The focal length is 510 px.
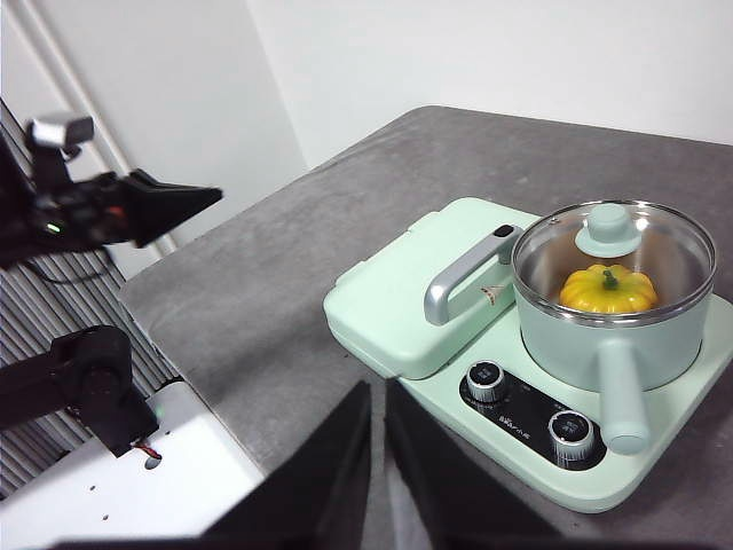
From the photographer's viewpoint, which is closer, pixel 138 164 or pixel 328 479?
pixel 328 479

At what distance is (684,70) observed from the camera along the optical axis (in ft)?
2.521

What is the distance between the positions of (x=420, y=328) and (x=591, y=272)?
16.7cm

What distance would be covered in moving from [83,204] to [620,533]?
497 millimetres

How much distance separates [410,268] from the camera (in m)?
0.584

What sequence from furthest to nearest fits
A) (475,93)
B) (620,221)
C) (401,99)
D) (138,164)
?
(138,164) → (401,99) → (475,93) → (620,221)

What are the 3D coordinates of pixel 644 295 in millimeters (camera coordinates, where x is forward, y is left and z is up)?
(444, -230, -19)

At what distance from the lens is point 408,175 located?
0.957m

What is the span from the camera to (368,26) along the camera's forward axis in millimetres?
1230

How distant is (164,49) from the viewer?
1.432 meters

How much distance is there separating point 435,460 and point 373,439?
1.521 ft

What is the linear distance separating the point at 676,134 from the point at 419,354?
0.634 meters

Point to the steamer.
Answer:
(613, 331)

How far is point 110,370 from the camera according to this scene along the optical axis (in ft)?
1.782

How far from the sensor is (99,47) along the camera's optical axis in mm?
1331

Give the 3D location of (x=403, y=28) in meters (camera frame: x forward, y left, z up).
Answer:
(1.150, -0.062, 0.544)

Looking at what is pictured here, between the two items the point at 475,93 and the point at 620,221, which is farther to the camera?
the point at 475,93

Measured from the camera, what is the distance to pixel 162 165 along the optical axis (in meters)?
1.533

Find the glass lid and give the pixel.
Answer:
(613,246)

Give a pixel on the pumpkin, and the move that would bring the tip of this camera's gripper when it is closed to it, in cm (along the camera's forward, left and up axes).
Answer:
(607, 289), offset (33.4, -20.4, 1.6)
